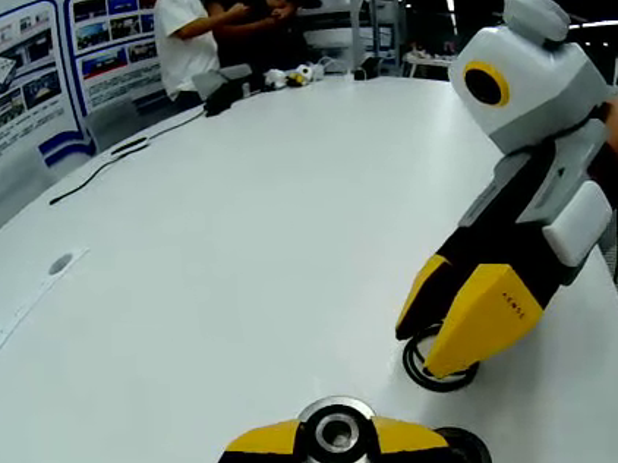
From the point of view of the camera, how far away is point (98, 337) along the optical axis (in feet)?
0.672

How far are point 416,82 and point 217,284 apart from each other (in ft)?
4.130

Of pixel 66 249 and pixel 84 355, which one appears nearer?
pixel 84 355

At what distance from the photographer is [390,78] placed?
4.306 ft

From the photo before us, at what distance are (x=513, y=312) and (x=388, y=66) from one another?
3794mm

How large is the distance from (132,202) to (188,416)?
1.206ft

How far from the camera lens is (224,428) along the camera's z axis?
142mm

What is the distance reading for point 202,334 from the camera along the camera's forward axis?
7.88 inches

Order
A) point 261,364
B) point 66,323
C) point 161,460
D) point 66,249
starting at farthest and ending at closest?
point 66,249 → point 66,323 → point 261,364 → point 161,460

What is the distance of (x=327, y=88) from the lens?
3.531 ft

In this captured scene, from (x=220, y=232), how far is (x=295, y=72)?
1.172 metres

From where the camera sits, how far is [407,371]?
6.23 inches

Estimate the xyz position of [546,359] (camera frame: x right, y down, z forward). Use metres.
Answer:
(0.154, 0.077, 0.144)

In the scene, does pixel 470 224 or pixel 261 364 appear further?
pixel 261 364

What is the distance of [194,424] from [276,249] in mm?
162

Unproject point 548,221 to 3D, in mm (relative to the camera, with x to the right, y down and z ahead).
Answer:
(84, -7, 86)

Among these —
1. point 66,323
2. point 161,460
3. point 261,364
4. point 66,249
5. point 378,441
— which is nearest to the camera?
point 378,441

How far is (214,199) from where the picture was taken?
14.64 inches

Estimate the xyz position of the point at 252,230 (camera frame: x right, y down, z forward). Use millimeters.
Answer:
(-55, -1, 302)

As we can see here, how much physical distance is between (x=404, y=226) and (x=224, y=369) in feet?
0.654

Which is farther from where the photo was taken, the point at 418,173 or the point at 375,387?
the point at 418,173

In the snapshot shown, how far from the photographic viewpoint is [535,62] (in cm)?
9.6

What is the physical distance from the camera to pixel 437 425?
0.129m
